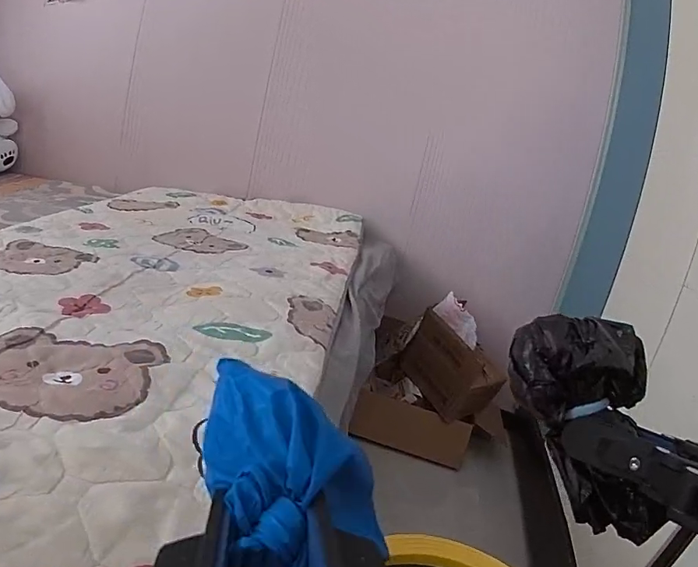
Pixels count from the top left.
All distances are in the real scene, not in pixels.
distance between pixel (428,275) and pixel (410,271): 0.06m
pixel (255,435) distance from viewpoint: 0.12m
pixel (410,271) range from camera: 1.76m
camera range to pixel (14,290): 0.63m
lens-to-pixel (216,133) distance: 1.76m
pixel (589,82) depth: 1.47m
